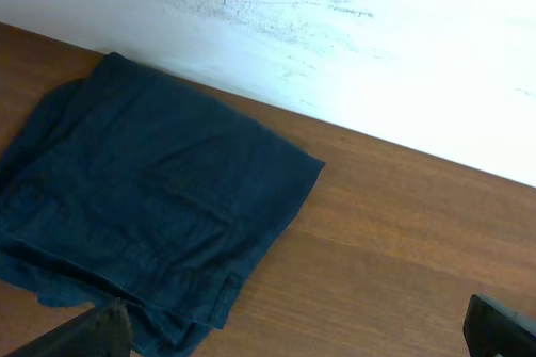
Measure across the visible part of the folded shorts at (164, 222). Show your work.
Physical size: about 29.1 cm
Endpoints: (12, 141), (252, 270)
Size in the image = sqrt((252 - 12)^2 + (270 - 141)^2) = 272 px
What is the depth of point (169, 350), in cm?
32.1
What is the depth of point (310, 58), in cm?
35.0
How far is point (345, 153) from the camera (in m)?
0.440
